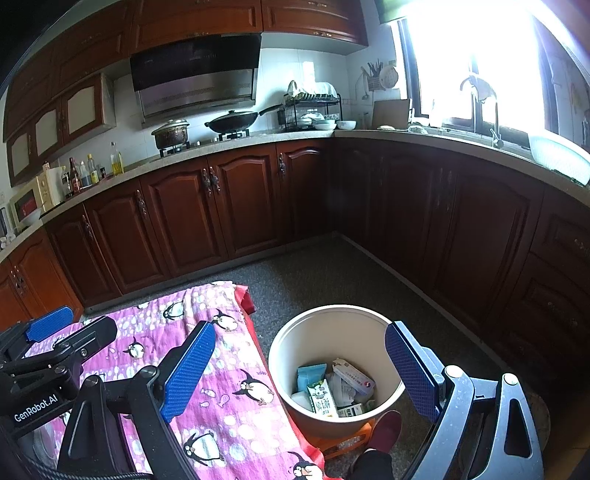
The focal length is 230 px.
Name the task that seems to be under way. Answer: Possibly moving packaged items into or out of a bin
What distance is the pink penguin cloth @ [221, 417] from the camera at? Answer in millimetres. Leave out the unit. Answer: 217
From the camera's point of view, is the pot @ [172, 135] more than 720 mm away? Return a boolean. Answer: True
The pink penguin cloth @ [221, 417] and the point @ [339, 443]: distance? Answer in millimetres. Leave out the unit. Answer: 473
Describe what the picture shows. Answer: Two black grippers with blue pads are held out in a kitchen with dark reddish-brown cabinets, near a pink penguin-patterned cloth and a round bin with a few packaged items inside.
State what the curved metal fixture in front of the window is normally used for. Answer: It is a tap, used for running water into the sink.
